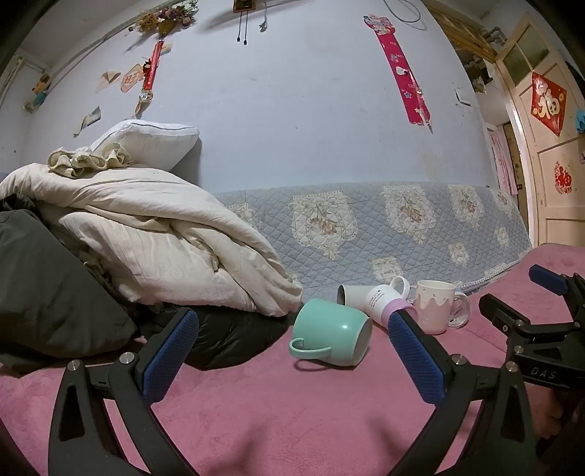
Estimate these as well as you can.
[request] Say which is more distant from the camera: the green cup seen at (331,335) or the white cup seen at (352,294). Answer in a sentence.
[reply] Of the green cup seen at (331,335) and the white cup seen at (352,294), the one farther from the camera is the white cup.
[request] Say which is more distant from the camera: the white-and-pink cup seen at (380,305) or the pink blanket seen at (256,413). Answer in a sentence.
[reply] Of the white-and-pink cup seen at (380,305) and the pink blanket seen at (256,413), the one farther from the camera is the white-and-pink cup.
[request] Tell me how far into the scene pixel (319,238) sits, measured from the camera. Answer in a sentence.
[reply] Seen from the camera, pixel (319,238) lies at a depth of 621 mm.
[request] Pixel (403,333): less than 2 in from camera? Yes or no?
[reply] no
